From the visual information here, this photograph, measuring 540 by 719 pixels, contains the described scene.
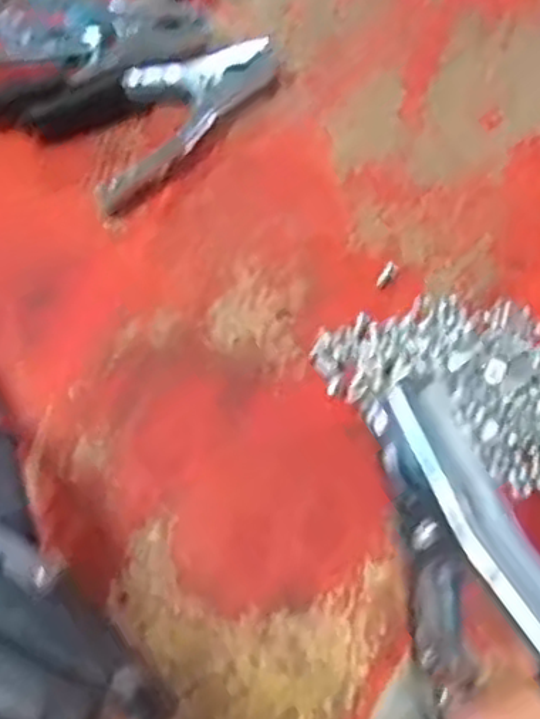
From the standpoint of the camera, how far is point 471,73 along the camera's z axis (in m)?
0.517

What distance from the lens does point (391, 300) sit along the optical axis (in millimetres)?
439

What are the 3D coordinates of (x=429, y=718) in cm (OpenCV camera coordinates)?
(4.8, 10.7, 26.9)

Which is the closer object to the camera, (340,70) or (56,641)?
(56,641)

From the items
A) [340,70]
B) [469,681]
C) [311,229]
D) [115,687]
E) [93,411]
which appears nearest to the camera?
[115,687]

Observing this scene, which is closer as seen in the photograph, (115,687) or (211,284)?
(115,687)

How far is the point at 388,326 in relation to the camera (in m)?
0.429

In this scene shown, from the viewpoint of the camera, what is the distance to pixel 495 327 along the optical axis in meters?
0.428

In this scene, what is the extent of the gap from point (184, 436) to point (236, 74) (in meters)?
0.219

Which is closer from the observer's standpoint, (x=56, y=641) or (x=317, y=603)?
(x=56, y=641)

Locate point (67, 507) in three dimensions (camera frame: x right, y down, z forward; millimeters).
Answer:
(-92, 67, 394)

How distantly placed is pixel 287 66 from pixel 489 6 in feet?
0.432

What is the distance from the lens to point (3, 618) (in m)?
0.256

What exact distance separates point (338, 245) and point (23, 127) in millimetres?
192

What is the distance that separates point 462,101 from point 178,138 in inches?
6.63

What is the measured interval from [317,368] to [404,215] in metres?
0.105

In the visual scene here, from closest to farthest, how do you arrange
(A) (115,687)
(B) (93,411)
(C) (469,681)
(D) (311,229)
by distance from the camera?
(A) (115,687)
(C) (469,681)
(B) (93,411)
(D) (311,229)

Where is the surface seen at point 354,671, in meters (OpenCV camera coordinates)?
(0.034, 0.126, 0.360)

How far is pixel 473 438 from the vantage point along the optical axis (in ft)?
1.318

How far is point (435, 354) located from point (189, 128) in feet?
0.582

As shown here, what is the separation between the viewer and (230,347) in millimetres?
430

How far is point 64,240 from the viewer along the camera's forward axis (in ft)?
1.519

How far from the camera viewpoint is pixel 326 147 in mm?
493
